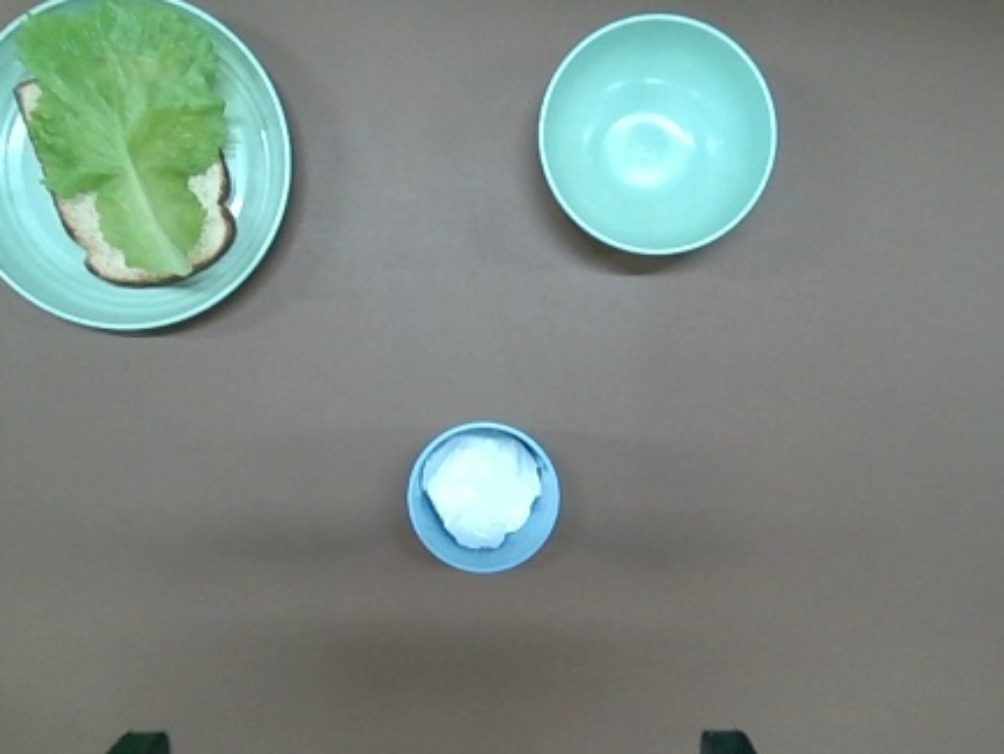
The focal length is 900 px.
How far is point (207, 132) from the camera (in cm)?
52.8
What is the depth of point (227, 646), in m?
0.57
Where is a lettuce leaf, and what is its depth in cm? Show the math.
Position in the image: (130, 112)
Edges: (38, 153), (223, 124)
Span in the image = √((223 − 38)² + (153 − 124)²) = 187 px
Physical span ≈ 11.0 cm
Depth = focal length × physical span / span in the image = 900 × 11.0 / 187 = 52.9 cm
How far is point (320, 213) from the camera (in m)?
0.55
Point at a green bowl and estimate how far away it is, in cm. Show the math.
Position in the image: (660, 112)
Edges: (658, 15), (658, 253)
Span in the image = 253 − 15 = 238 px
Physical span ≈ 13.5 cm
Depth = focal length × physical span / span in the image = 900 × 13.5 / 238 = 51.1 cm
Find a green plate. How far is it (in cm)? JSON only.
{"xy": [8, 207], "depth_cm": 53.6}
